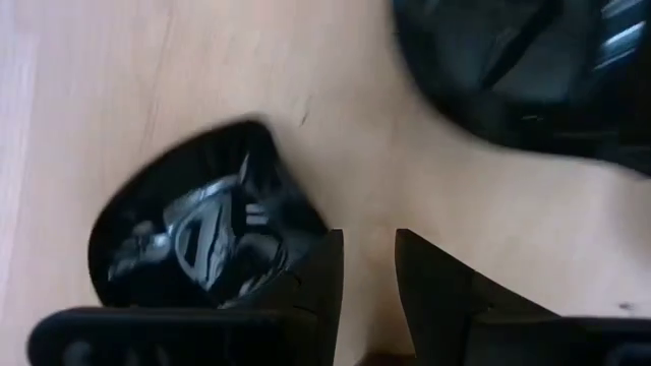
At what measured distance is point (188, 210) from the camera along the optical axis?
4.56 inches

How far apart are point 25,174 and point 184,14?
0.096 metres

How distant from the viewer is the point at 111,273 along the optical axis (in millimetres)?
116

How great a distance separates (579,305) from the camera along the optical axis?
143 millimetres

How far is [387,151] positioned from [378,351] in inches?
3.49

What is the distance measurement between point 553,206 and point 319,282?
0.384 ft

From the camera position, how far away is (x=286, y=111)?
131 millimetres

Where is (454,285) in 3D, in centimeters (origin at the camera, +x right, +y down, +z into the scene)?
(2.6, 2.1, 6.8)

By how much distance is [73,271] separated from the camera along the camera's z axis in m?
0.144

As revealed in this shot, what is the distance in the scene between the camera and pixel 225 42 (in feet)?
0.415

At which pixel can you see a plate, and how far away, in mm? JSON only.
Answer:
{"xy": [290, 219], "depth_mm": 117}

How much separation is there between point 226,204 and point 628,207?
0.532 feet

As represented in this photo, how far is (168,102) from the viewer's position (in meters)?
0.131

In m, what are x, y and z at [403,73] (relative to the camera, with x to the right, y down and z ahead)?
(0.029, -0.044, 0.128)

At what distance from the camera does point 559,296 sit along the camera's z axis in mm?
143
